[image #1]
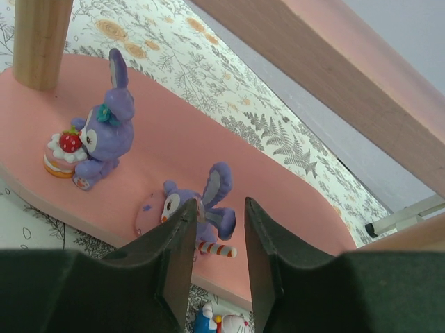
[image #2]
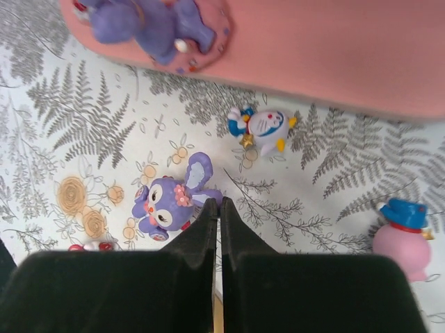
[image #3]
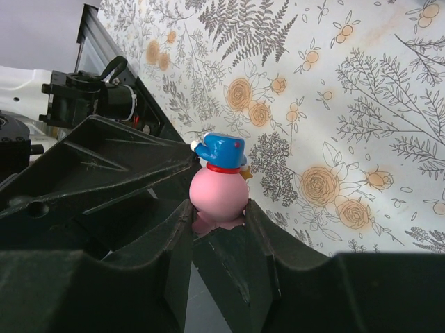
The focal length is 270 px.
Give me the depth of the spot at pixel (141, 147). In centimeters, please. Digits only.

15.3

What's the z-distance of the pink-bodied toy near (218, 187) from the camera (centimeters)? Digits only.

12.6

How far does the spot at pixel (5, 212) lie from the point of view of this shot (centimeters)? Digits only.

12.5

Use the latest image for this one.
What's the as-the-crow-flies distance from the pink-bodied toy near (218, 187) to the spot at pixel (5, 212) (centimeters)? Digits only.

9.9

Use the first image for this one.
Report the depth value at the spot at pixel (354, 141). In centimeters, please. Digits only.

53.6

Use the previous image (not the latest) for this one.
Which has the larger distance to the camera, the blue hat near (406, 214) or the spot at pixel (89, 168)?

spot at pixel (89, 168)

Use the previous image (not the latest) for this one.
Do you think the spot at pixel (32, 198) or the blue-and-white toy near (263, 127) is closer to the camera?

blue-and-white toy near (263, 127)

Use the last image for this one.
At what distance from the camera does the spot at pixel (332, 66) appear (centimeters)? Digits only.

25.6

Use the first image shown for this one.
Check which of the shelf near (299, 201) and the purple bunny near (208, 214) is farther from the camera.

shelf

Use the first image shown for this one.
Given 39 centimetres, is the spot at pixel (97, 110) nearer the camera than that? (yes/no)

yes

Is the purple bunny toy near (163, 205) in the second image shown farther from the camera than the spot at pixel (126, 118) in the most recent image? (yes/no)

no

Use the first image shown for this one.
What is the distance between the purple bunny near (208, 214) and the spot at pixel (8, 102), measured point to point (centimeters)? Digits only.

16.6

